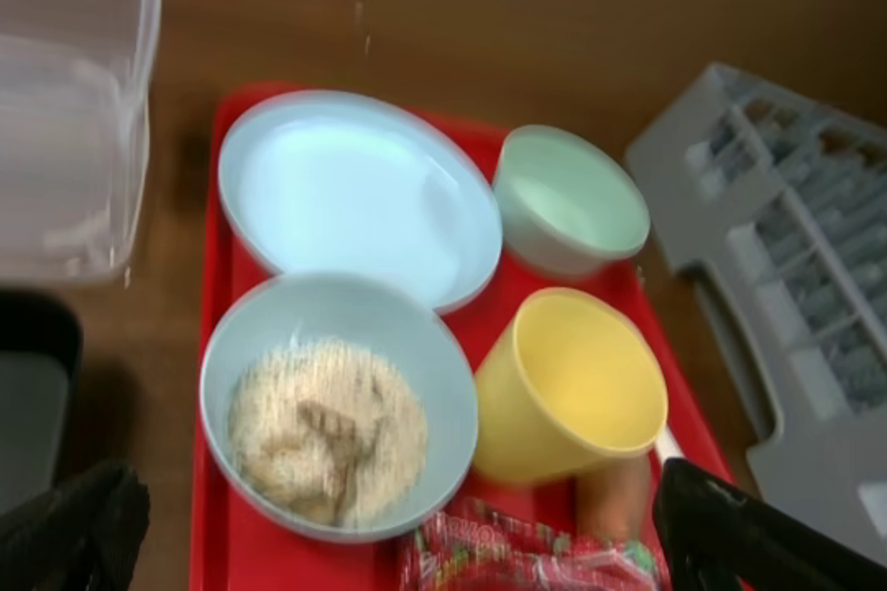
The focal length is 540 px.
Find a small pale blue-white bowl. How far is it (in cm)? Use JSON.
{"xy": [303, 309], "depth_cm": 26.3}
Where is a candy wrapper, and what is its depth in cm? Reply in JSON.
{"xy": [473, 549], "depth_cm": 24.4}
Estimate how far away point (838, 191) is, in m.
0.49
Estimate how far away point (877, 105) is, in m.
0.70
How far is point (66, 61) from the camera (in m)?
0.34
